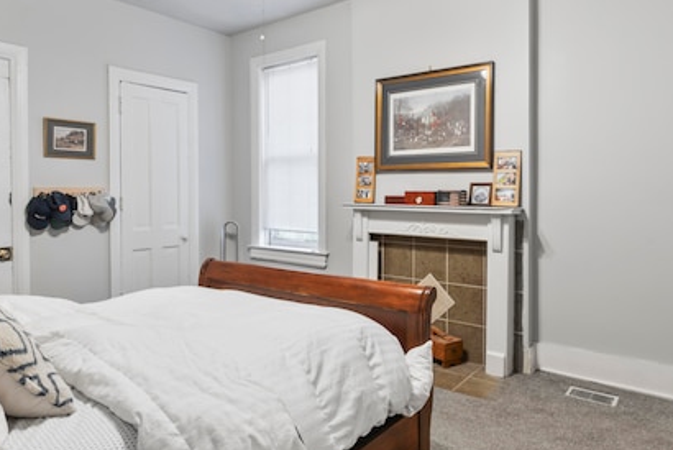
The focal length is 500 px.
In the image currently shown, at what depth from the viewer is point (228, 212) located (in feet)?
16.1

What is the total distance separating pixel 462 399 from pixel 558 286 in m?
0.97

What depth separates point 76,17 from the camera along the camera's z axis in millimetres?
3692

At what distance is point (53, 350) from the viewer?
4.43 ft

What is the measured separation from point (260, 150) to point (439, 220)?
200cm

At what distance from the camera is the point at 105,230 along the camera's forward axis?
392 centimetres

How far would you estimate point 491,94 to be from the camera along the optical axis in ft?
10.6

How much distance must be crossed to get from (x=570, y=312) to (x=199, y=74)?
144 inches

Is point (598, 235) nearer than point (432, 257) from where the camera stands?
Yes

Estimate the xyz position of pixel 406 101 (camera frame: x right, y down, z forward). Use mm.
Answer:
(502, -897, 3595)

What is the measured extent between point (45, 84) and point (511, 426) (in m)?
3.72

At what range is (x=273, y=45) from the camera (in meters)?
4.47

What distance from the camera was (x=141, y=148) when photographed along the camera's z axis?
163 inches

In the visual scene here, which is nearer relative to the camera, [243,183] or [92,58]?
[92,58]

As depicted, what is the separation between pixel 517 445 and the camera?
229 cm

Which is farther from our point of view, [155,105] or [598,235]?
[155,105]

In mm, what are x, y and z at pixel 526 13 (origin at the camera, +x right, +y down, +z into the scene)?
(1171, -1307, 3082)

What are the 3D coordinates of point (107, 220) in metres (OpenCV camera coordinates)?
(-1.78, -0.03, 3.86)

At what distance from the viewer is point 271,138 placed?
4.58m

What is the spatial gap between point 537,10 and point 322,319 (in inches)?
100

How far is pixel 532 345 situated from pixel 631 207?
3.41 feet

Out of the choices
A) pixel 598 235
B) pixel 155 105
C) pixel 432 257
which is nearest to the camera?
pixel 598 235

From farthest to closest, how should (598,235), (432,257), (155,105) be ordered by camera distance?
1. (155,105)
2. (432,257)
3. (598,235)
